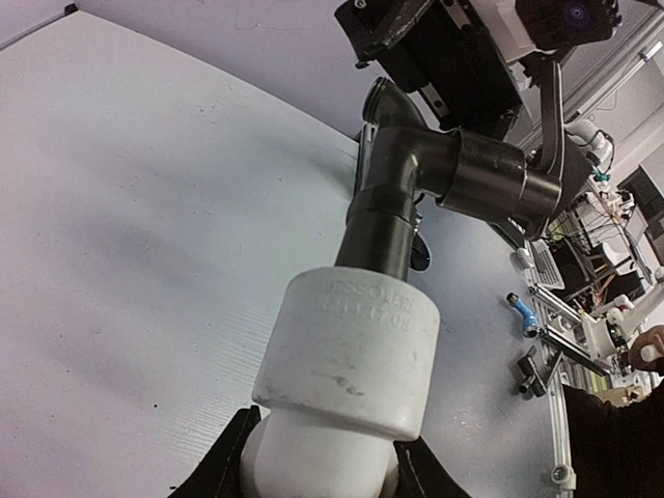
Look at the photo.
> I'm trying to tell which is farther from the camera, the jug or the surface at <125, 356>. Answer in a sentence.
I can't find the jug in this picture.
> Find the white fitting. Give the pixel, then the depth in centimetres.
<348, 363>, 6 cm
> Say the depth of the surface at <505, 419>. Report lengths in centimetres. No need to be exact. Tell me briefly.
About 50 cm from the camera.
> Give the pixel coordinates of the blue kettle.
I don't see any blue kettle in this image.
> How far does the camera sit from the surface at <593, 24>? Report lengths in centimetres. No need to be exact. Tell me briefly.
Looks like 12 cm.
